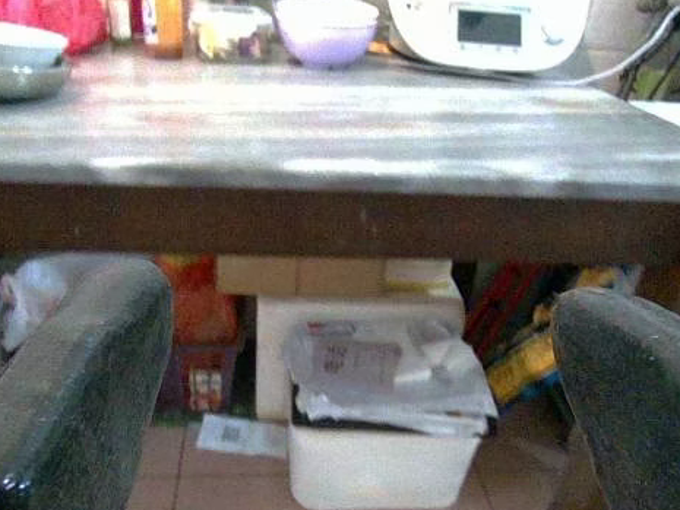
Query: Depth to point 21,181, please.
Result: Roughly 0.428 meters from the viewpoint.
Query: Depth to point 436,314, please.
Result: Roughly 1.069 meters from the viewpoint.
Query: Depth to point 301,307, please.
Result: Roughly 1.040 meters from the viewpoint.
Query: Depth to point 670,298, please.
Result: Roughly 0.579 meters from the viewpoint.
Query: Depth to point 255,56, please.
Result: Roughly 0.809 meters from the viewpoint.
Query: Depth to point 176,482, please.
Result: Roughly 1.039 meters from the viewpoint.
